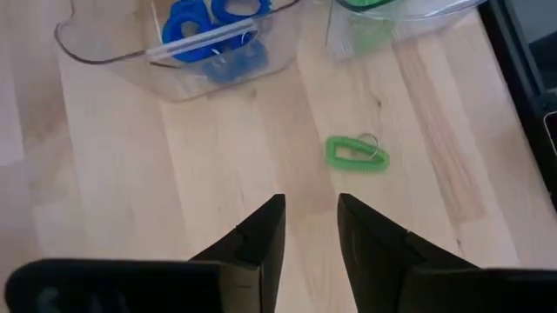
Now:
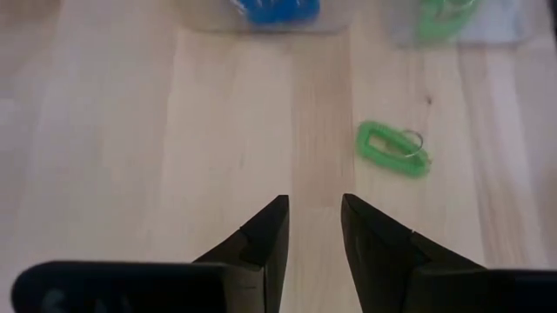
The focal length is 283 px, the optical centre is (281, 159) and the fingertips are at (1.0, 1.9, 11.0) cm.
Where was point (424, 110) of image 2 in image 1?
[376, 114]
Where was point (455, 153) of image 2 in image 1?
[409, 142]
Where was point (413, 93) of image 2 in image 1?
[364, 100]
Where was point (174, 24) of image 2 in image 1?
[156, 101]
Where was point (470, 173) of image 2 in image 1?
[426, 159]
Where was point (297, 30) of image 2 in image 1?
[254, 77]
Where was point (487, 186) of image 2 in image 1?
[444, 167]
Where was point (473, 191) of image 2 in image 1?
[431, 171]
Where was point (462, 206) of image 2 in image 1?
[424, 185]
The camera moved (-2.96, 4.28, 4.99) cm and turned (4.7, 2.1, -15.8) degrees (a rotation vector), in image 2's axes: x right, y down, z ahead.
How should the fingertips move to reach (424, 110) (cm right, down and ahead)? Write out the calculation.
Same point in image 1: (376, 114)
Lens distortion: small
Without the rotation = (376, 114) rotated by (-4.7, -2.1, 15.8) degrees = (370, 163)
Shift in x = 370 - 424 = -54 px
Pixels from centre = 370 - 281 = 89 px
Depth = (focal length · move right - pixels from centre · move ahead) / shift = (283 · (-2.96) - 89 · 4.99) / (-54) = (-837.68 - 444.11) / (-54) = -1281.79 / (-54) = 23.7 cm
Right of the camera = (x - centre x) · depth / focal length = (424 - 281) · 23.7 / 283 = 12.0 cm
Down from the camera = (y - centre y) · depth / focal length = (110 - 159) · 23.7 / 283 = -4.1 cm
From the fingertips = (right, down, depth) - fingertips = (12.0, -4.1, 23.7) - (1.0, 1.9, 11.0) = (11.0, -6.0, 12.7) cm
Between the fingers? no
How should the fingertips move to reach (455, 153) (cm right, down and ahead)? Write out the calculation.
Same point in image 1: (409, 142)
Lens distortion: small
Without the rotation = (409, 142) rotated by (-4.7, -2.1, 15.8) degrees = (394, 199)
Shift in x = 394 - 455 = -61 px
Pixels from centre = 394 - 281 = 113 px
Depth = (focal length · move right - pixels from centre · move ahead) / shift = (283 · (-2.96) - 113 · 4.99) / (-61) = (-837.68 - 563.87) / (-61) = -1401.55 / (-61) = 23.0 cm
Right of the camera ≈ 14.4 cm
Down from the camera ≈ -0.5 cm
From the fingertips = (right, down, depth) - fingertips = (14.4, -0.5, 23.0) - (1.0, 1.9, 11.0) = (13.4, -2.4, 12.0) cm
Between the fingers? no
